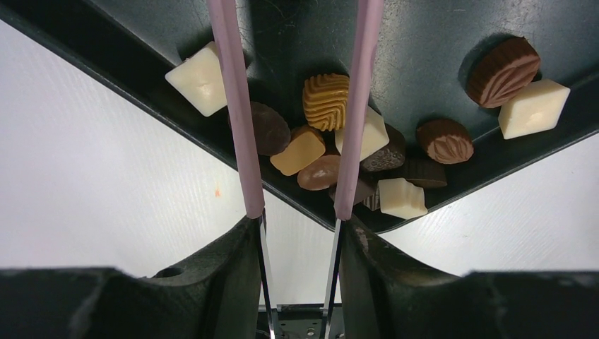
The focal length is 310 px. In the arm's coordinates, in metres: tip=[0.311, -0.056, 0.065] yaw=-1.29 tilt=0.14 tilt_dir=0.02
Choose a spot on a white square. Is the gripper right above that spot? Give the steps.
White square: at (529, 116)
Where the gripper would land: (298, 159)
Offset right in the image ≈ 0.125 m
Offset up in the image ≈ 0.026 m
Image right, in the arm's axes = (cos(yaw), sin(yaw)) = (cos(-1.29), sin(-1.29)) = (0.277, -0.961)
Image up, in the arm's axes = (-sin(yaw), cos(yaw)) = (0.961, 0.277)
Move = offset right × image right + offset up × image up = 0.125 × (0.277, -0.961) + 0.026 × (0.961, 0.277) = (0.060, -0.113) m
New position = tip + move = (0.311, -0.056) + (0.060, -0.113) = (0.371, -0.169) m
Distance to move = √(0.060² + (-0.113)²) = 0.128 m
Lined up (within 0.02 m)? 0.128 ≥ 0.02, so no
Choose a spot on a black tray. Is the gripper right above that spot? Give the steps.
Black tray: at (123, 39)
Where the gripper would land: (298, 159)
Offset right in the image ≈ -0.078 m
Offset up in the image ≈ 0.065 m
Image right, in the arm's axes = (cos(yaw), sin(yaw)) = (cos(-1.29), sin(-1.29)) = (0.277, -0.961)
Image up, in the arm's axes = (-sin(yaw), cos(yaw)) = (0.961, 0.277)
Move = offset right × image right + offset up × image up = -0.078 × (0.277, -0.961) + 0.065 × (0.961, 0.277) = (0.041, 0.093) m
New position = tip + move = (0.311, -0.056) + (0.041, 0.093) = (0.352, 0.037) m
Distance to move = √(0.041² + 0.093²) = 0.102 m
Lined up (within 0.02 m)? 0.102 ≥ 0.02, so no
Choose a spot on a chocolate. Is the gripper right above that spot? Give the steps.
Chocolate: at (506, 70)
Where the gripper would land: (298, 159)
Offset right in the image ≈ 0.102 m
Offset up in the image ≈ 0.051 m
Image right, in the arm's axes = (cos(yaw), sin(yaw)) = (cos(-1.29), sin(-1.29)) = (0.277, -0.961)
Image up, in the arm's axes = (-sin(yaw), cos(yaw)) = (0.961, 0.277)
Move = offset right × image right + offset up × image up = 0.102 × (0.277, -0.961) + 0.051 × (0.961, 0.277) = (0.077, -0.084) m
New position = tip + move = (0.311, -0.056) + (0.077, -0.084) = (0.388, -0.140) m
Distance to move = √(0.077² + (-0.084)²) = 0.114 m
Lined up (within 0.02 m)? 0.114 ≥ 0.02, so no
